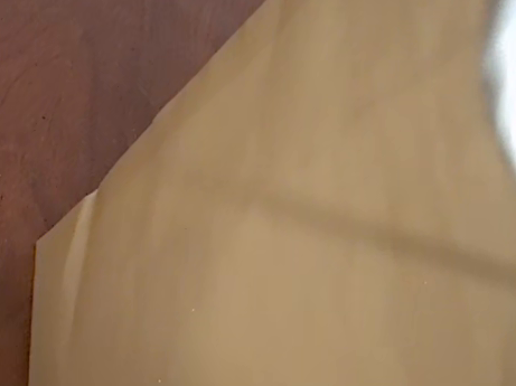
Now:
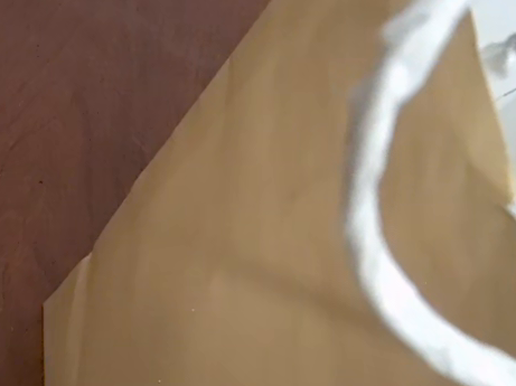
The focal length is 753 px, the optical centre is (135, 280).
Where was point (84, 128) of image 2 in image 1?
[91, 69]
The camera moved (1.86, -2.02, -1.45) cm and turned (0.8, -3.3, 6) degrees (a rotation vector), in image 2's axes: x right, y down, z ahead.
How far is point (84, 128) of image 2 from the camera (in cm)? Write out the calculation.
Match in image 1: (91, 69)
Lens distortion: small, but non-square pixels can throw off triangulation
Depth ≈ 43.8 cm
